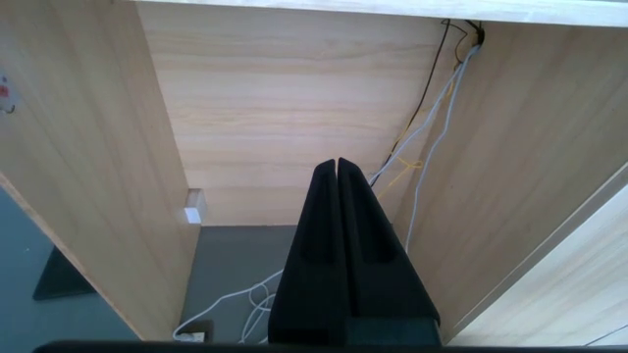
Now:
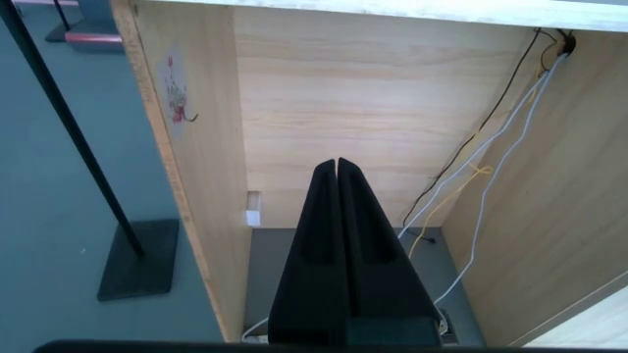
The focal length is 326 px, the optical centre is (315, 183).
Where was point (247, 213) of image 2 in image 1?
[186, 210]
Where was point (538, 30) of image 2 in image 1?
[447, 22]
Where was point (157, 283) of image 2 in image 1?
hidden
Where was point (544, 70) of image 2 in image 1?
[458, 62]
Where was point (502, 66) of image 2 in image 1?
[422, 59]
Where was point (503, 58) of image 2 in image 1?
[421, 51]
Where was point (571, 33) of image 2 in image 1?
[481, 25]
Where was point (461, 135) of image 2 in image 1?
[395, 130]
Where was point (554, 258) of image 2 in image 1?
[472, 251]
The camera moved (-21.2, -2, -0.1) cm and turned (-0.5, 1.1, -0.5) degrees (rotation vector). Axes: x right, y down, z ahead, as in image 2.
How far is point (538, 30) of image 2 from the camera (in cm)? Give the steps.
Match in image 1: (447, 22)
Lens distortion: small
Corrected for the turn = (447, 22) rotated by (0.5, -1.1, 0.5) degrees = (442, 21)
Disparity in x = 442 - 538 = -96 px
Pixels from centre = 442 - 315 = 127 px
Depth = (focal length * move right - pixels from centre * move ahead) / disparity = (326 * (-21.2) - 127 * (-0.1)) / (-96) = (-6911.2 - (-12.7)) / (-96) = -6898.5 / (-96) = 71.9 cm
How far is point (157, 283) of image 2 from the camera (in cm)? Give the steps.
Match in image 1: hidden, so can't triangulate
Depth ≈ 98.2 cm
